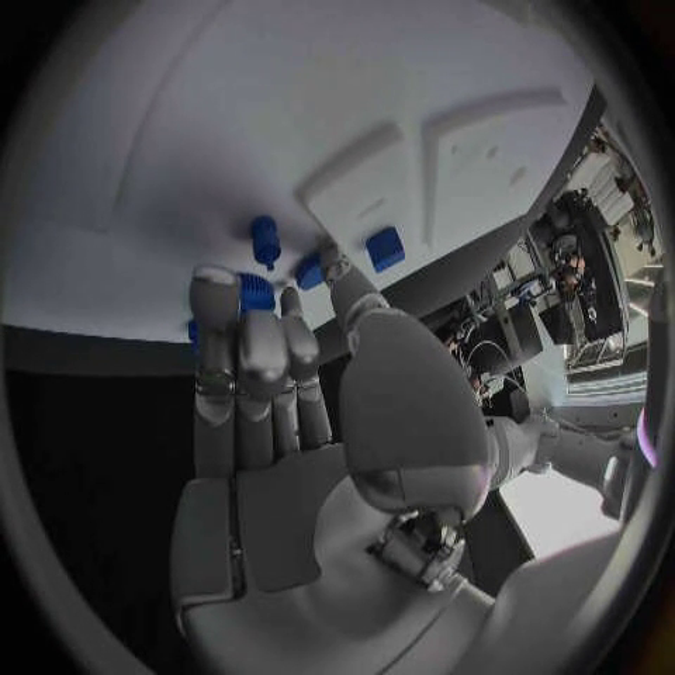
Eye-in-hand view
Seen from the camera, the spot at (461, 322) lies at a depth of 1228 mm.
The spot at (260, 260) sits 86 mm from the camera.
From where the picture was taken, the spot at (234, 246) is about 93 mm away.
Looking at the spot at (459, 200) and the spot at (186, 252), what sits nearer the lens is the spot at (186, 252).
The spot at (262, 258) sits 86 mm from the camera.
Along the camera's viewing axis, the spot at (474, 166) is 75 mm out.
